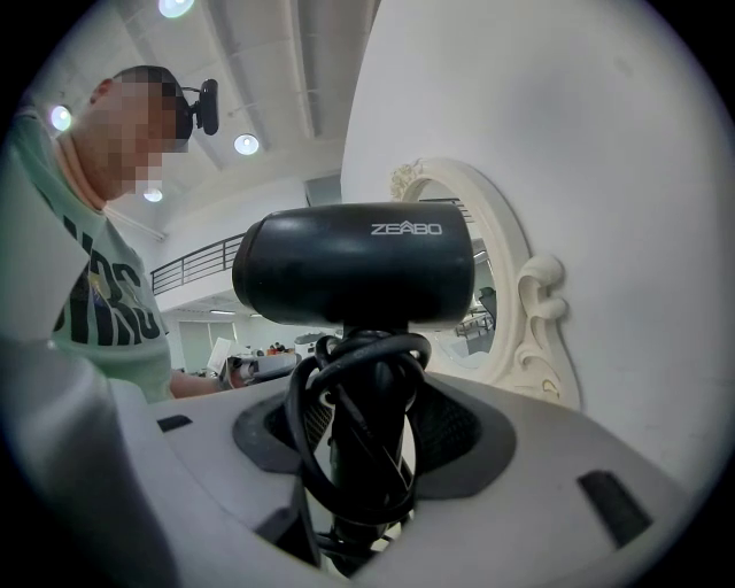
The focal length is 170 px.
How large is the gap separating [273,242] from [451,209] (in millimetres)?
108

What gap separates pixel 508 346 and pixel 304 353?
107.86 inches

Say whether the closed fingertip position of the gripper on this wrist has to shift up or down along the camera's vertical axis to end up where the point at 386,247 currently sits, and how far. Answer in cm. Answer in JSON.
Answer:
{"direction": "up", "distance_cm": 7.5}

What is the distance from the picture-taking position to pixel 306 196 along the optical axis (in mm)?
4036

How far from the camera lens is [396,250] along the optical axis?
0.087 metres

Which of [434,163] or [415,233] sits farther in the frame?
[434,163]

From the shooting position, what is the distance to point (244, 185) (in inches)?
143.48

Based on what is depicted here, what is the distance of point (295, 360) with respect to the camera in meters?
0.249

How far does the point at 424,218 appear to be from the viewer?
9.1cm

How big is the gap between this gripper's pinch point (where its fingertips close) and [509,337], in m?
0.283

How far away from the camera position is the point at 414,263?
0.087 metres

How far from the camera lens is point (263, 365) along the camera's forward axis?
0.235 metres

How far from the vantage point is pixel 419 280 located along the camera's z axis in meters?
0.088

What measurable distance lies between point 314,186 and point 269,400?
498.5cm

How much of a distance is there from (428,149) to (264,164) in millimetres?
5415

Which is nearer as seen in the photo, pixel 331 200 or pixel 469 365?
pixel 469 365

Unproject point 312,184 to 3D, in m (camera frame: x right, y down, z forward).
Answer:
(-1.501, -2.734, 3.991)

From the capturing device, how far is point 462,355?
0.482 metres

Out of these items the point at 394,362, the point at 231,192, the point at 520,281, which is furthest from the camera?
the point at 231,192

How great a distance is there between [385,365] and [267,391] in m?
0.060

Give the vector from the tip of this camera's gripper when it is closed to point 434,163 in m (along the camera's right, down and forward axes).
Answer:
(0.157, -0.347, 0.233)

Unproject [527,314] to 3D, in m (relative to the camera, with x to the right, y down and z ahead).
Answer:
(0.241, 0.039, 0.210)

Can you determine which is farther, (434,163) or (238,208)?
(238,208)

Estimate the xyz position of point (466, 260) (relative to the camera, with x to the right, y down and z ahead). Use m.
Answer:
(0.052, -0.016, 0.085)

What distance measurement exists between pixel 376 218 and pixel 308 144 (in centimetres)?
573.5

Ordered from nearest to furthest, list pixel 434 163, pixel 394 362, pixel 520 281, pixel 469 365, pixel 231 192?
pixel 394 362 → pixel 520 281 → pixel 434 163 → pixel 469 365 → pixel 231 192

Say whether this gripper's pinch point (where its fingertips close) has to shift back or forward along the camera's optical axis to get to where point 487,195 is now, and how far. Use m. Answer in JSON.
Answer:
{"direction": "forward", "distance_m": 0.133}
